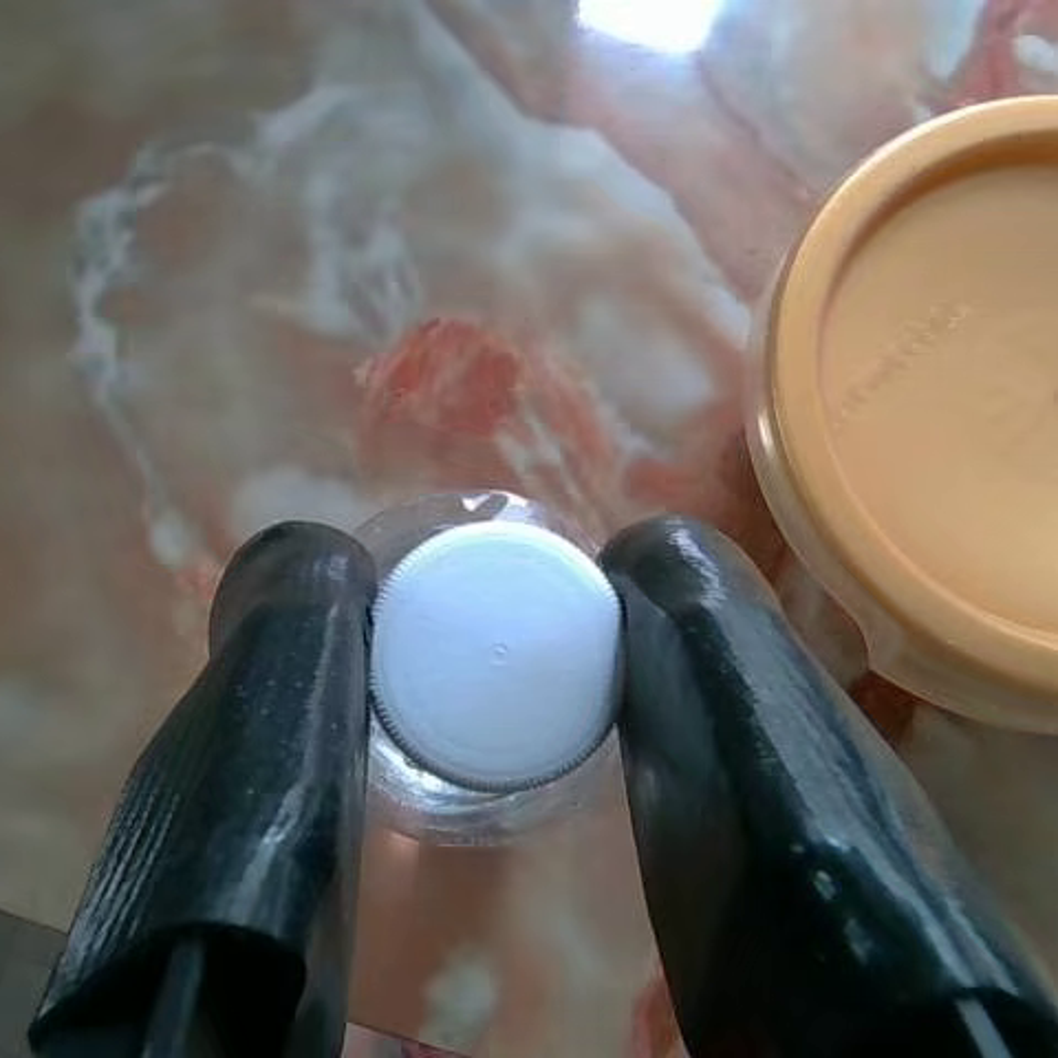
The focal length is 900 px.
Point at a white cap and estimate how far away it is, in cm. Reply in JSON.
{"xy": [494, 651], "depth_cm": 8.9}
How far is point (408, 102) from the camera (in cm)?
25.0
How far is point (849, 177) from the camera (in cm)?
17.7
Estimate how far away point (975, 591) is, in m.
0.162
